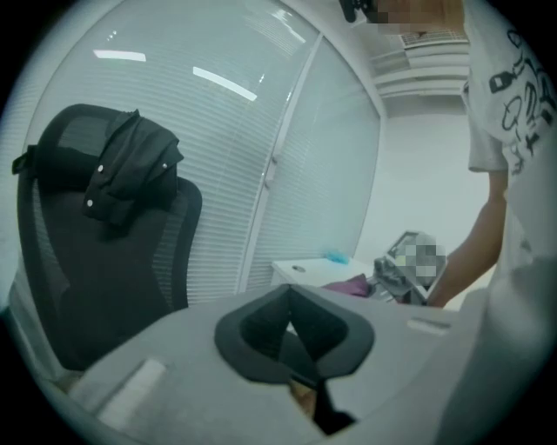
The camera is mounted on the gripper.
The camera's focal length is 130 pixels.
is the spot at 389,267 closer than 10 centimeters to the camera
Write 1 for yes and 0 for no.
0
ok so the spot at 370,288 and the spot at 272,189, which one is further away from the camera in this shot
The spot at 272,189
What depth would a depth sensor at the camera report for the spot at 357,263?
92.1 centimeters
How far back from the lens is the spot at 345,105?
73.1 centimeters
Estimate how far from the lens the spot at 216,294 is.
49.9 centimeters
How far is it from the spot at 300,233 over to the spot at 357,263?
59.0 centimeters
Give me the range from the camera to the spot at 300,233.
70.6 centimeters
